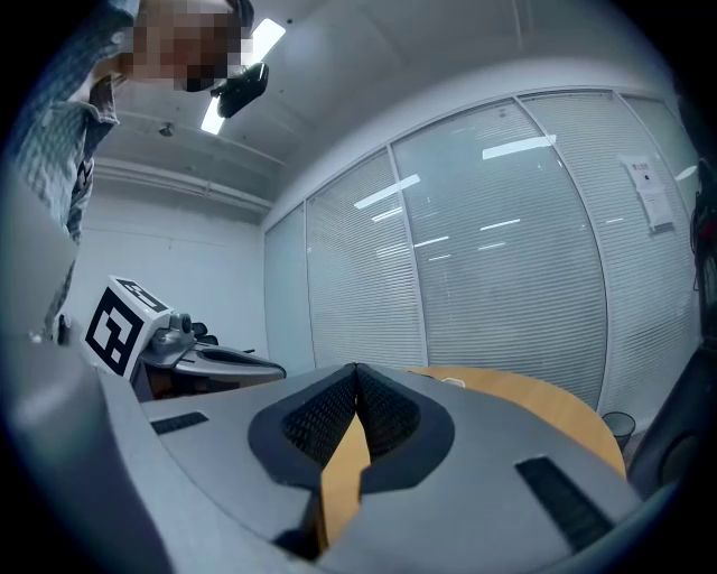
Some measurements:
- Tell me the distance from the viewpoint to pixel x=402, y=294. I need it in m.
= 1.042
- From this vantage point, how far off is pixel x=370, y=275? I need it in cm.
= 119.4
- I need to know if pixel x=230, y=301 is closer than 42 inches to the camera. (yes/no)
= No.
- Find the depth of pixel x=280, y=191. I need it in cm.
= 213.9
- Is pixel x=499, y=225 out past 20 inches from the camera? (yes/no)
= Yes.
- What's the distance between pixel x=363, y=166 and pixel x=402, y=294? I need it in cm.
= 112.1
